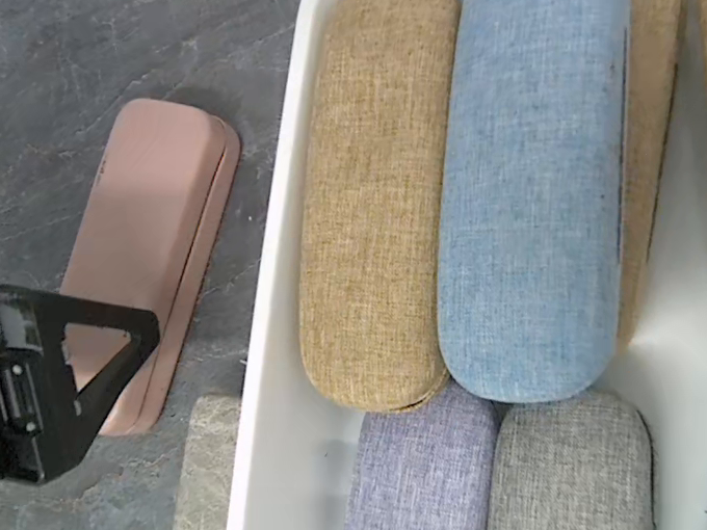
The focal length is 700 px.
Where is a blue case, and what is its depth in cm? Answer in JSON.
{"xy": [539, 58], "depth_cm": 22.9}
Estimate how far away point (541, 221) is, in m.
0.22
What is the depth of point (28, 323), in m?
0.26
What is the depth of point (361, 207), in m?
0.26
